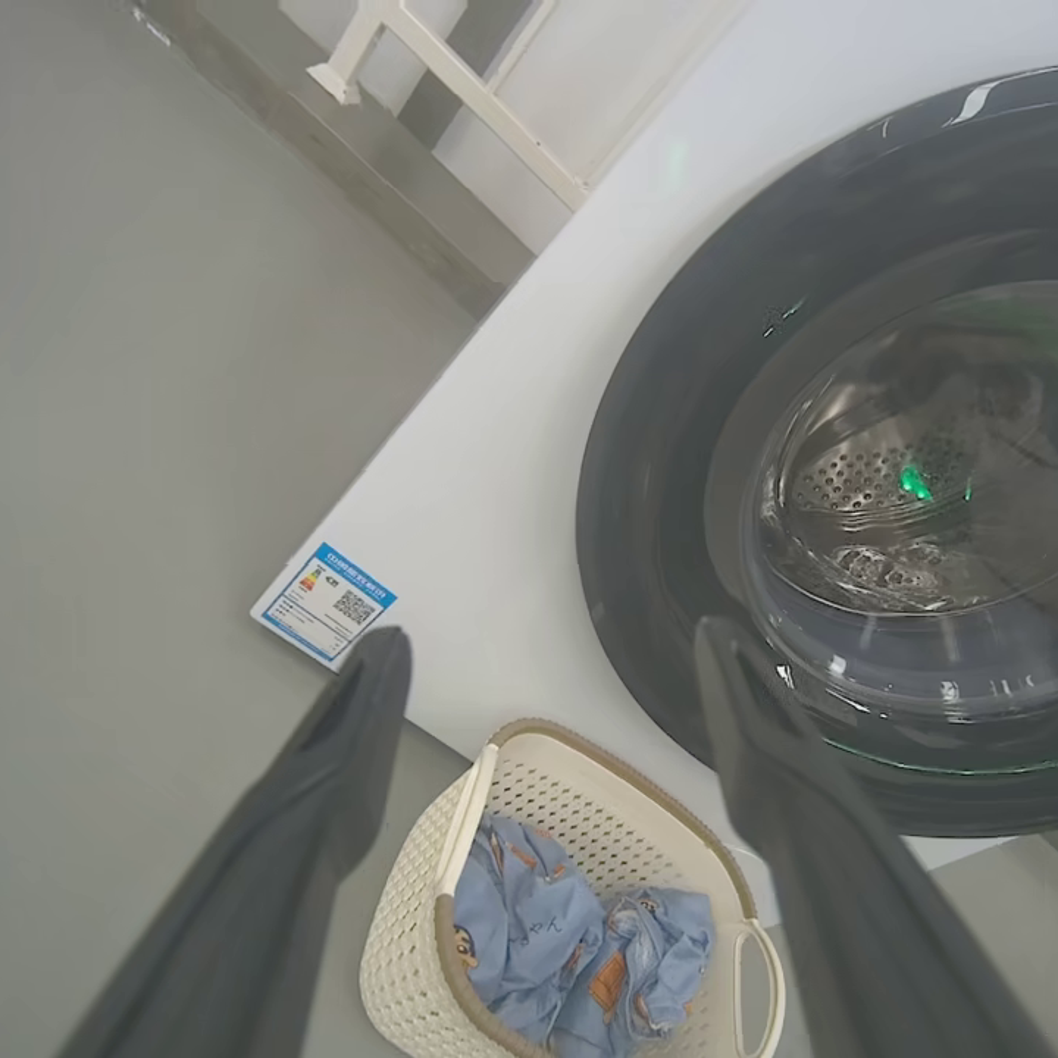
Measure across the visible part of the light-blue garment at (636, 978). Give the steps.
Physical size ≈ 7.0 cm
Endpoints: (596, 959), (687, 1004)
Size in pixels = √((687 − 596)² + (1004 − 959)²) = 102 px
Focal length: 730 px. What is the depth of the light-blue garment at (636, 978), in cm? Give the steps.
Depth = focal length × physical size ÷ size in pixels = 730 × 7.0 ÷ 102 = 50.1 cm
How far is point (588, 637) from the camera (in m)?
0.517
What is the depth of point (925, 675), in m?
0.517
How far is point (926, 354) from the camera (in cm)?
40.0
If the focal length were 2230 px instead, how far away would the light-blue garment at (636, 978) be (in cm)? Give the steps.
Depth = focal length × physical size ÷ size in pixels = 2230 × 7.0 ÷ 102 = 153.0 cm
